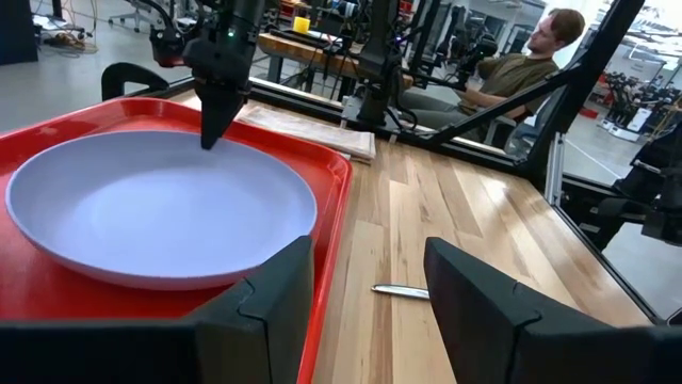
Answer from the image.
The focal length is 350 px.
Reaching the tray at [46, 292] means the fingers travel 8.6 inches to the left, 3.6 inches down and 4.1 inches forward.
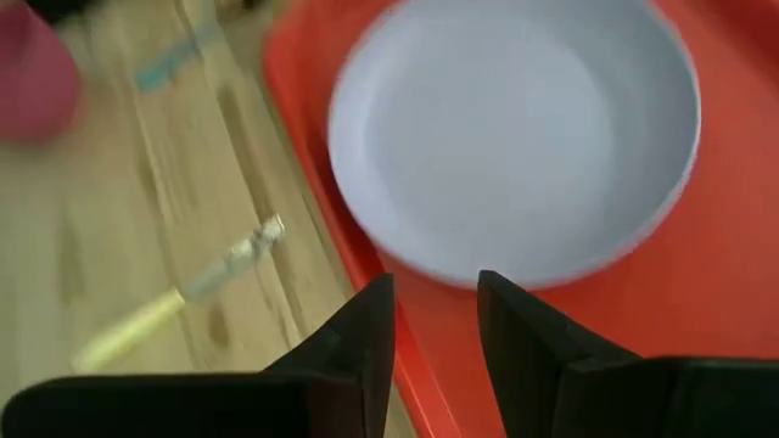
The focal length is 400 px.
Reaching the tray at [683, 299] means the fingers travel 6.9 inches to the right, 3.2 inches down and 4.9 inches forward.
